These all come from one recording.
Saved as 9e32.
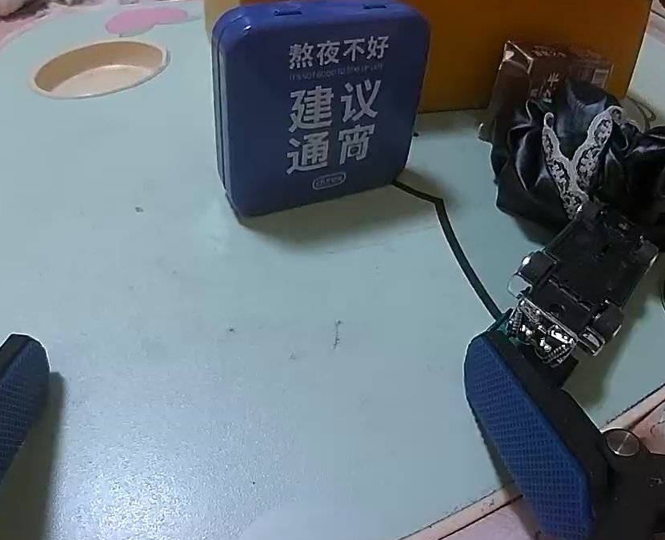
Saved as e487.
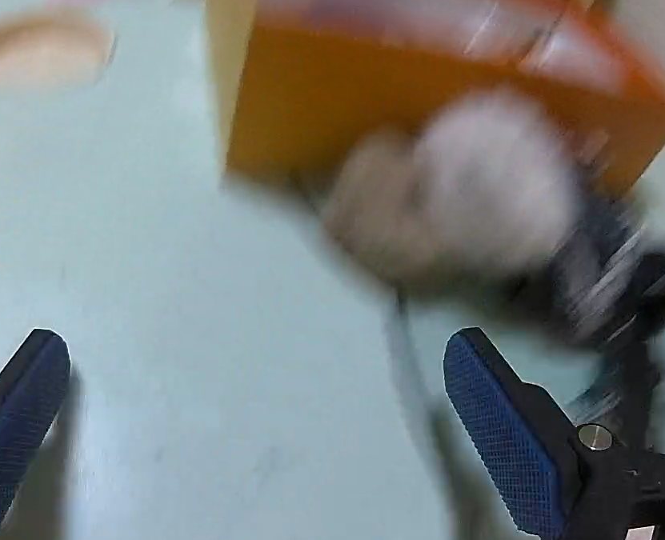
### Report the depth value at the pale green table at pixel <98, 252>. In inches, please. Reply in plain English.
Roughly 5.7 in from the viewpoint.

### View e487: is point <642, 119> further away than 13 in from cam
No

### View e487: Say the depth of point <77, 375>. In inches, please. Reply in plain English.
4.8 in or so.

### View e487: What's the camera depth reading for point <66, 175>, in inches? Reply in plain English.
About 6.2 in.

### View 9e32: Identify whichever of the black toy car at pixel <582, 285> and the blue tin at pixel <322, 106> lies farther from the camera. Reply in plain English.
The blue tin, I'd say.

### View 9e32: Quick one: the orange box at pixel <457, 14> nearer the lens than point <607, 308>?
No

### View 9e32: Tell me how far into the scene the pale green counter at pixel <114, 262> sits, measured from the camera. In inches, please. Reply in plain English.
It's roughly 5.5 in from the lens.

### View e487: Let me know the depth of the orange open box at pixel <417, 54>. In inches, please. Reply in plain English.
Around 5.8 in.

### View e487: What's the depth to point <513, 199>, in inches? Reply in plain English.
It's 5.6 in away.

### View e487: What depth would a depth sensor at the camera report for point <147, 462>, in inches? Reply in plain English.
Its depth is about 4.5 in.

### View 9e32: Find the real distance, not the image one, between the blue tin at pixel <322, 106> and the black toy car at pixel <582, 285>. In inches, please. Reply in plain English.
Best guess: 3.4 in.

